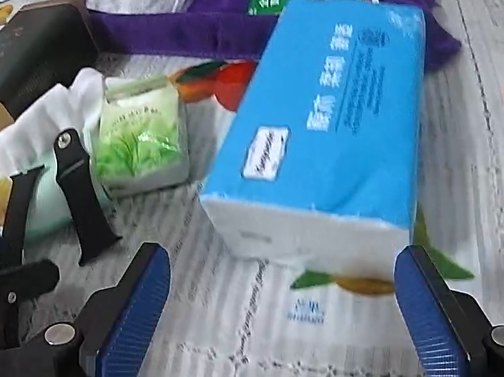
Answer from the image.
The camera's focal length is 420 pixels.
To centre the blue tissue pack in the frame, would a left or right pan of the camera help?
[1] left [2] right
2

Would taping a card over the right half of the image leave the purple towel near (163,30) mostly uncovered?
[1] no [2] yes
2

